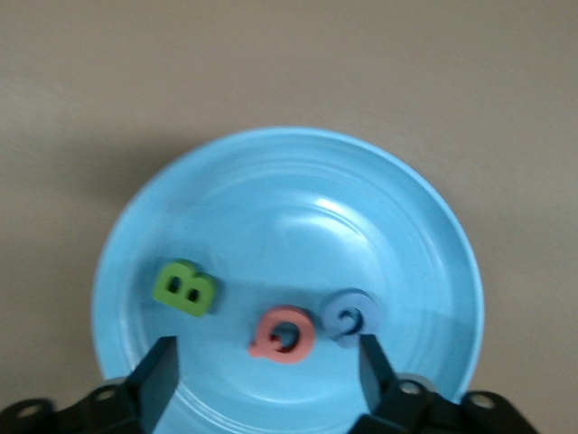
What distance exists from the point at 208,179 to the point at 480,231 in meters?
0.154

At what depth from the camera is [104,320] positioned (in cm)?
17.8

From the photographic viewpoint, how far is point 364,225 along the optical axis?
0.189m

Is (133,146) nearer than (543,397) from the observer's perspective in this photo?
Yes

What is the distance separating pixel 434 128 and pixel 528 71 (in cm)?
5.9

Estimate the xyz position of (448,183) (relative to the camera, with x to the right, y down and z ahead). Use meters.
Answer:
(0.088, -0.019, 0.195)

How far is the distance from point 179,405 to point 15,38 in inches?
8.45

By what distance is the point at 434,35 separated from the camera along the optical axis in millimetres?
185

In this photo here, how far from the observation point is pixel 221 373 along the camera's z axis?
20.0 centimetres

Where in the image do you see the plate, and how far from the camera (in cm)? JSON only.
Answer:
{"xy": [298, 199], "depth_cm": 18.8}

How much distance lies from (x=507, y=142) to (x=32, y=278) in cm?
27.8

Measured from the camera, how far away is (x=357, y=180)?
0.181 m

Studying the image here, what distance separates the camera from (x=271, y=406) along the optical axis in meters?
0.202

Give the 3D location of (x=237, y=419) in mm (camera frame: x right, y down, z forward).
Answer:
(-31, 115, 200)

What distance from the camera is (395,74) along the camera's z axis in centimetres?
18.7

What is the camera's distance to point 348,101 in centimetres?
18.8

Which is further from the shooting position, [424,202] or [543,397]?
[543,397]
